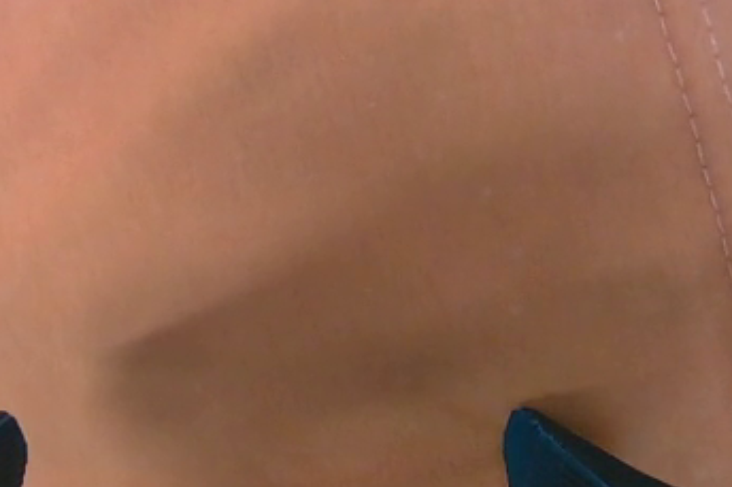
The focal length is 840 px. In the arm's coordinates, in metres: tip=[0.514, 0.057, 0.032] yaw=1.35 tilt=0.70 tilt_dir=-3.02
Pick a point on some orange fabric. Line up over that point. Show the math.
Orange fabric: pixel (252, 147)
Where the gripper would land: (280, 408)
Error right in the picture ≈ -0.005 m
Error up in the picture ≈ 0.049 m
Picture right, in the arm's axes = (cos(yaw), sin(yaw)) = (cos(1.35), sin(1.35)) = (0.219, 0.976)
Picture up, in the arm's axes = (-sin(yaw), cos(yaw)) = (-0.976, 0.219)
Move = error right · picture right + error up · picture up = -0.005 · (0.219, 0.976) + 0.049 · (-0.976, 0.219) = (-0.049, 0.006) m
Target = tip + move = (0.514, 0.057) + (-0.049, 0.006) = (0.465, 0.063) m
Length of the move = √((-0.049)² + 0.006²) = 0.049 m
Lined up before the move (within 0.02 m)? 0.049 ≥ 0.02, so no
